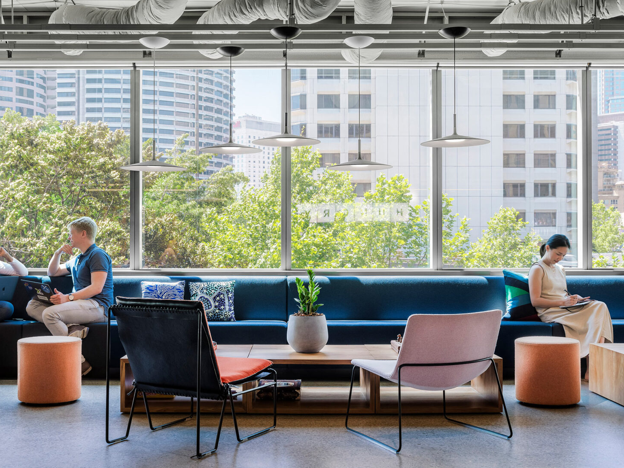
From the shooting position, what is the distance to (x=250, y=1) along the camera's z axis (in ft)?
17.0

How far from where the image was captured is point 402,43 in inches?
223

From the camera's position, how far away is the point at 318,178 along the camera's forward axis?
6964 millimetres

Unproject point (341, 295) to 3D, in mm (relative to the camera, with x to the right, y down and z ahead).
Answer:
(306, 644, 6232)

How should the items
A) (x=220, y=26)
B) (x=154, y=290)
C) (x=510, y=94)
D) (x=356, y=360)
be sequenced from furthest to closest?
(x=510, y=94) → (x=154, y=290) → (x=220, y=26) → (x=356, y=360)

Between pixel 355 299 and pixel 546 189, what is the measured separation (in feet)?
8.90

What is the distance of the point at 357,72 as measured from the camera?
7031 mm

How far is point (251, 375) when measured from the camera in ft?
11.3

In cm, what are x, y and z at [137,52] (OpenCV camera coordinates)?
(-196, -204, 660)

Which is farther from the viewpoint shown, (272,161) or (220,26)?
(272,161)

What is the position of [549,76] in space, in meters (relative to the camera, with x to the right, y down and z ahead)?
(2.77, -1.84, 7.08)

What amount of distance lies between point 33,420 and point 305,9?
3.88 metres

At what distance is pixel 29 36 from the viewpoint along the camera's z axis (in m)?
5.18

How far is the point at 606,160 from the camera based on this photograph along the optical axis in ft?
23.6

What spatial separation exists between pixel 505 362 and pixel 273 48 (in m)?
3.61

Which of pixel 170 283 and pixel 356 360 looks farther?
pixel 170 283

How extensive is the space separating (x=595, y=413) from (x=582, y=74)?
174 inches

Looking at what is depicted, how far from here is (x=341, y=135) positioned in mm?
7013

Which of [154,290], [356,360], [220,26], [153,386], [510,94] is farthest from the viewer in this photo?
[510,94]

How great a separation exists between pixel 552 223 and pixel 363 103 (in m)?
2.61

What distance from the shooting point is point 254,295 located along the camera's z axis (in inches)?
244

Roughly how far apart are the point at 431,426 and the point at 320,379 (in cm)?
163

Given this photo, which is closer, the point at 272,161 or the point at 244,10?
the point at 244,10
